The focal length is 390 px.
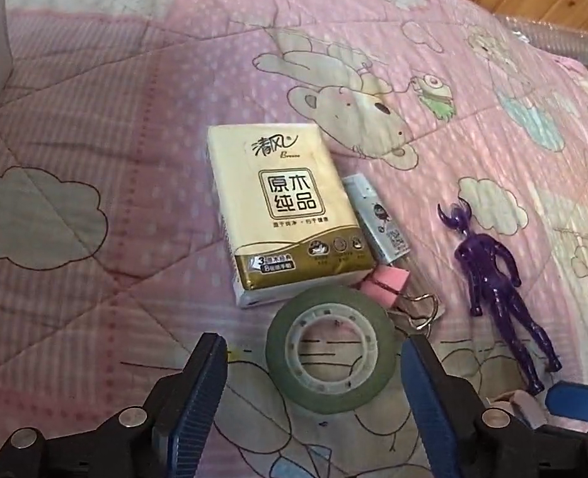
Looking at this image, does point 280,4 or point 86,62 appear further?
point 280,4

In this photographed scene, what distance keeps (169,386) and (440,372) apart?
0.07 meters

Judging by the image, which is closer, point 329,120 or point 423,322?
point 423,322

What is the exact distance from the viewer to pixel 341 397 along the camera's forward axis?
5.16 inches

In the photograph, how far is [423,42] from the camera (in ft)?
1.05

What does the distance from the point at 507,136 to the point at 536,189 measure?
0.06 m

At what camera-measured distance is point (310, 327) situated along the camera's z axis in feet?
0.50

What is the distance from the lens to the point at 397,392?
0.15 meters

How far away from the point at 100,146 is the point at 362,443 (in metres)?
0.17

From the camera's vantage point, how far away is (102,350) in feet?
0.40

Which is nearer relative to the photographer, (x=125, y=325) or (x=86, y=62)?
(x=125, y=325)

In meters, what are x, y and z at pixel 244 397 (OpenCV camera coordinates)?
(-0.018, 0.057, 0.133)

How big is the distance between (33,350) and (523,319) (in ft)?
0.77

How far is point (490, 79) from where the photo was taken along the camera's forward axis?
0.34 m

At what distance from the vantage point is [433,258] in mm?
194

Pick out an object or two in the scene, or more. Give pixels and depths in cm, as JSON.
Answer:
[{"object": "tissue pack", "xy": [280, 211], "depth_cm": 14.4}, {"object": "bed quilt", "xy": [113, 176], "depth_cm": 15.5}, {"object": "green tape roll", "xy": [331, 350], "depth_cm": 15.3}, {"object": "pink binder clip", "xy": [389, 287], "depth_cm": 16.0}, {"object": "small white tube", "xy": [376, 221], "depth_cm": 18.1}]

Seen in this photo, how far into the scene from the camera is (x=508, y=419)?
71 mm

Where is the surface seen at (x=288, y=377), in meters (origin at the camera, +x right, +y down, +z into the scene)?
(-0.002, 0.050, 0.134)
